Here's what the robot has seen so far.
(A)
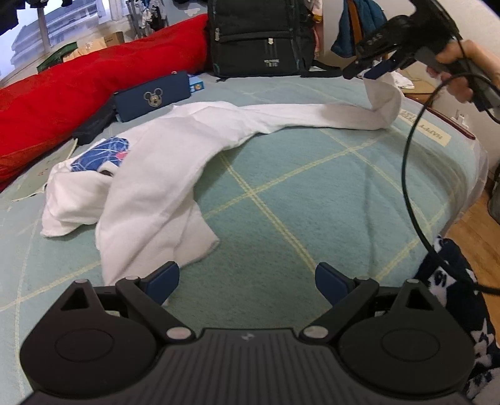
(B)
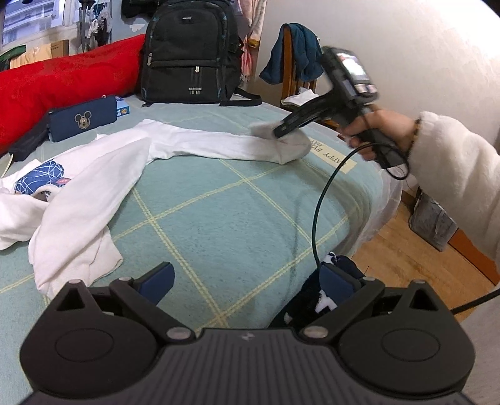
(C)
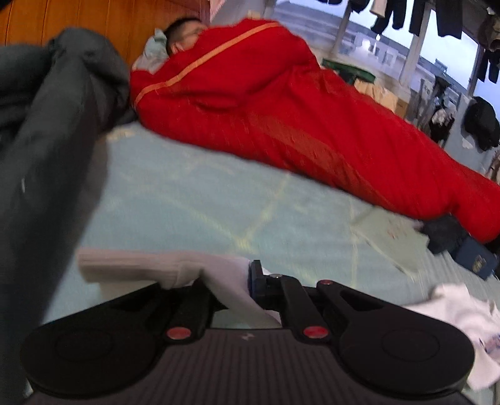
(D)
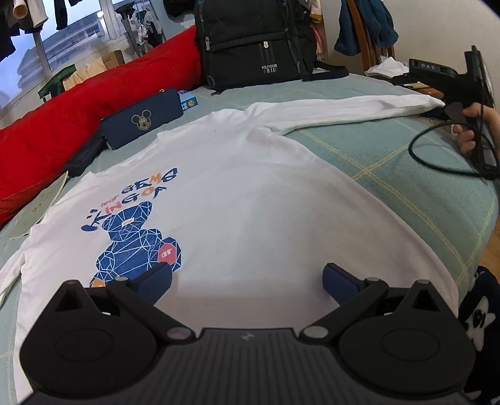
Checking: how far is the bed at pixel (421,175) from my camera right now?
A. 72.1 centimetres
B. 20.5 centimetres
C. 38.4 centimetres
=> B
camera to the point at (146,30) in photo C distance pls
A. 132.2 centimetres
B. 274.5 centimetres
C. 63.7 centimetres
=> C
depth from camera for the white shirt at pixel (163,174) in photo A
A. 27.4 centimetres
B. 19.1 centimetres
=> B
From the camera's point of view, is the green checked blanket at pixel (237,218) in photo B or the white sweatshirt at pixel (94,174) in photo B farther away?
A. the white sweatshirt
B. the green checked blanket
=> B
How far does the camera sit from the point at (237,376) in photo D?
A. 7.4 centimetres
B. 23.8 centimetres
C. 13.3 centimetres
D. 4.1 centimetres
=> D
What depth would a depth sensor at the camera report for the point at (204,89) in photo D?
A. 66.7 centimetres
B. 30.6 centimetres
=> A
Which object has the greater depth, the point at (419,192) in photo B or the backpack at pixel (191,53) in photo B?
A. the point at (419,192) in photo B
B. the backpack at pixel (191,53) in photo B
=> A
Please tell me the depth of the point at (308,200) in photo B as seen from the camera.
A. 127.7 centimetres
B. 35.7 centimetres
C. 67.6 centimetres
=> B
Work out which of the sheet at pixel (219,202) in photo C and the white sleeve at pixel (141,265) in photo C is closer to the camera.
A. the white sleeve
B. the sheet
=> A
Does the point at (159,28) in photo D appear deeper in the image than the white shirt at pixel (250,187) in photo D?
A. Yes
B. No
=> A
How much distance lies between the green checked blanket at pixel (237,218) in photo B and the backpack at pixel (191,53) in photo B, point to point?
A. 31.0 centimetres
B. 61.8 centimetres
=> B
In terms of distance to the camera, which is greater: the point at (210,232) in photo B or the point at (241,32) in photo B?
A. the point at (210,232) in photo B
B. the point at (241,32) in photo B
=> B
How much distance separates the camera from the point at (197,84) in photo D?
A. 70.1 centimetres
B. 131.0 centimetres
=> A
